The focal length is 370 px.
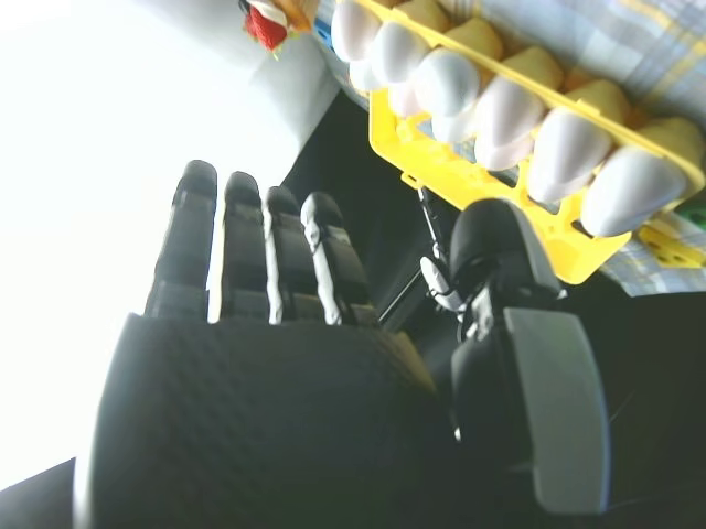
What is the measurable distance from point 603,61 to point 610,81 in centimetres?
1.4

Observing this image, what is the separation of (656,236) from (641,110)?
0.488 feet

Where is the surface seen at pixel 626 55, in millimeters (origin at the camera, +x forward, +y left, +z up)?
(188, -139, 125)

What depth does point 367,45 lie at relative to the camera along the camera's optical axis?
0.278 meters

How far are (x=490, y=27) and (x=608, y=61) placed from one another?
0.080 metres

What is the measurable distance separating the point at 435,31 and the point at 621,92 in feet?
0.397

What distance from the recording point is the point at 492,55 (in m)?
0.232

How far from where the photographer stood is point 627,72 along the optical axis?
197 millimetres

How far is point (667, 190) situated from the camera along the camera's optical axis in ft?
0.607

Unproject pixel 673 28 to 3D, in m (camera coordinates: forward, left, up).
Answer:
(0.160, -0.141, 0.120)

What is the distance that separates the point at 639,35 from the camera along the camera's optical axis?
174 millimetres

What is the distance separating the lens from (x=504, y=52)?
251mm

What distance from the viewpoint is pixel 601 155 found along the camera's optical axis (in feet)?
0.663

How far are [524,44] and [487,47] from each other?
2.5cm

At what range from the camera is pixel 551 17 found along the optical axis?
0.657 feet

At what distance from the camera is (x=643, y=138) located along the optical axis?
186 mm

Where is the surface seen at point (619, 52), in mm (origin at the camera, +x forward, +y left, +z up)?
(190, -136, 128)
